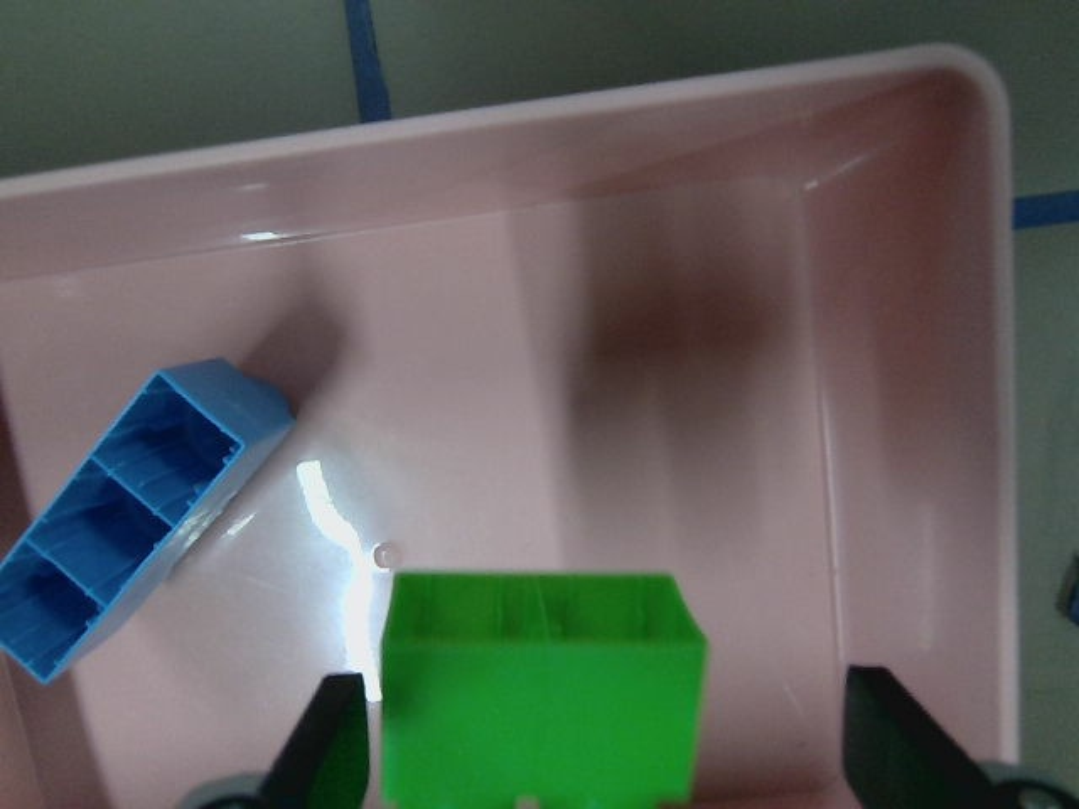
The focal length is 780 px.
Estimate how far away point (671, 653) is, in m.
0.143
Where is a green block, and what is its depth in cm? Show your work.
Pixel: (542, 681)
Opposite edges: (383, 690), (702, 690)
Size in the image = 702 - 383 = 319 px
Physical size ≈ 5.9 cm
Distance from the camera = focal length × physical size / size in the image = 780 × 5.9 / 319 = 14.4 cm
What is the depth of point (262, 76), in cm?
25.1
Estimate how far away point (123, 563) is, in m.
0.228
